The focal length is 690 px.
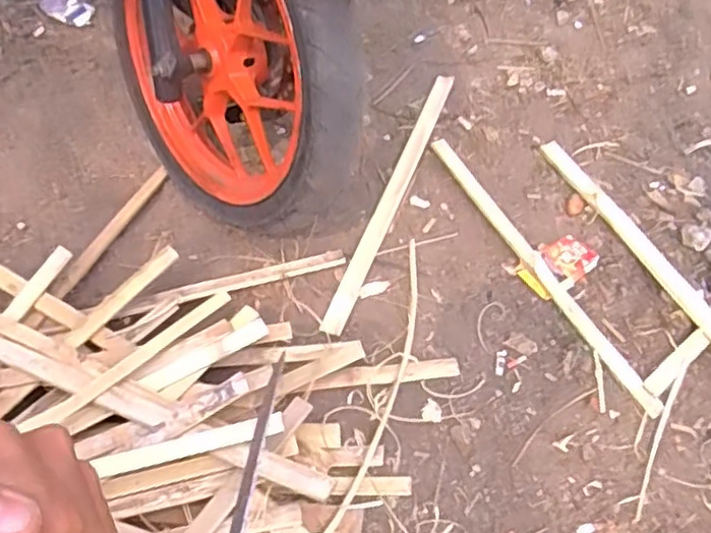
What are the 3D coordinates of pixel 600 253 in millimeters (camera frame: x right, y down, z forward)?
(353, -18, 990)

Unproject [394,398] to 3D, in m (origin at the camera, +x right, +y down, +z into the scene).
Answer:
(0.048, 0.165, 0.861)

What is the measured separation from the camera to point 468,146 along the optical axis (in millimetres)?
1131

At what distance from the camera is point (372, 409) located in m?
0.854

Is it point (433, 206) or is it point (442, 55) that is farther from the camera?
point (442, 55)

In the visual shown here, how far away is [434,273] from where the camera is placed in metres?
0.976

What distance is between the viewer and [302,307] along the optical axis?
945 millimetres

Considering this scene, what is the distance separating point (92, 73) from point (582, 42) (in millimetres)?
906

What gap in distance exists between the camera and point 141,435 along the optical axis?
0.758m

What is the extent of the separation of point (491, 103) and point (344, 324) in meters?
0.518

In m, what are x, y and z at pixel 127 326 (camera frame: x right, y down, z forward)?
(-0.297, 0.078, 0.898)

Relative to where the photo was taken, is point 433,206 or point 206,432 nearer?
point 206,432

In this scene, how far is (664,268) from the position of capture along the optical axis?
0.975 metres

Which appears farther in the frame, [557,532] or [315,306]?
[315,306]

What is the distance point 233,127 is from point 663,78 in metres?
0.771

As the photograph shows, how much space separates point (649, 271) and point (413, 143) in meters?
0.414

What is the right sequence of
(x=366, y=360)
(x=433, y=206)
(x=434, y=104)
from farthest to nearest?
(x=434, y=104) → (x=433, y=206) → (x=366, y=360)

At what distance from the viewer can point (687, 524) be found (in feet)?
2.508

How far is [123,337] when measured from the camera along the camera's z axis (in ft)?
2.878

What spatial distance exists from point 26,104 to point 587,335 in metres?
1.001

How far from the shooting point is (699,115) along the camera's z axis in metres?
1.182

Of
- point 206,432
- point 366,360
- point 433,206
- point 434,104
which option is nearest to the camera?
point 206,432

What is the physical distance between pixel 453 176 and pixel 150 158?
0.485 m
